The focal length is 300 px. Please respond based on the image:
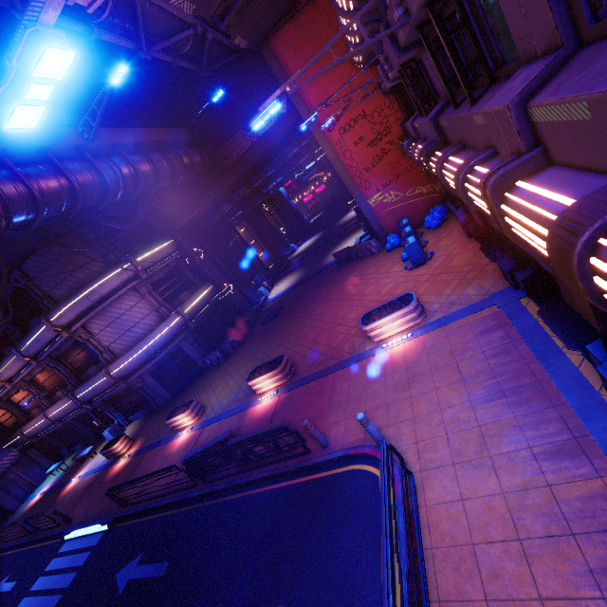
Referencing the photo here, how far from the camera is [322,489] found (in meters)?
7.91

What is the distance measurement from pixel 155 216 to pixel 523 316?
2423 cm

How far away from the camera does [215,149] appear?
20.2m

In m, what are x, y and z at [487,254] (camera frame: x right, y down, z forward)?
(6.89, -1.82, 11.33)

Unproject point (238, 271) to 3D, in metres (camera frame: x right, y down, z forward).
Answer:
(-6.35, -3.10, 29.66)

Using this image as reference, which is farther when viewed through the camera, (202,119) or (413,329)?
(202,119)

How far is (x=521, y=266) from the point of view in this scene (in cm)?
854

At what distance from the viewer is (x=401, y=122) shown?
15789 millimetres

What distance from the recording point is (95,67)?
19.8m

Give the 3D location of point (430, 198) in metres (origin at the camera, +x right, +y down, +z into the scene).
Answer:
(7.22, -5.98, 17.31)

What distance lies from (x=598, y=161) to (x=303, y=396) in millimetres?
10569

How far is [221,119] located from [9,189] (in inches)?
536

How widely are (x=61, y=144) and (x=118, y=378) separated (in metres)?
14.5

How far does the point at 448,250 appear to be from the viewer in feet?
44.6

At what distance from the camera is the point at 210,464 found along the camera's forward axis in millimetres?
11383

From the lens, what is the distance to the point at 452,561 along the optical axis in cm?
497

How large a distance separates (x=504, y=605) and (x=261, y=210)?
39785mm

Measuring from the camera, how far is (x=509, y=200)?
327 centimetres

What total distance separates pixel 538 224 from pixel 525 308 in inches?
266

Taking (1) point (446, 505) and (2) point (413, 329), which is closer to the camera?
(1) point (446, 505)

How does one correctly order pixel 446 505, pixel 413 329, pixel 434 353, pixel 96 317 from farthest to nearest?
pixel 96 317, pixel 413 329, pixel 434 353, pixel 446 505

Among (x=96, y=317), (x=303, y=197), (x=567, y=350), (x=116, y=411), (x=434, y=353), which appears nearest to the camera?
(x=567, y=350)

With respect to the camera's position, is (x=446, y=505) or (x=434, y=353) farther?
(x=434, y=353)
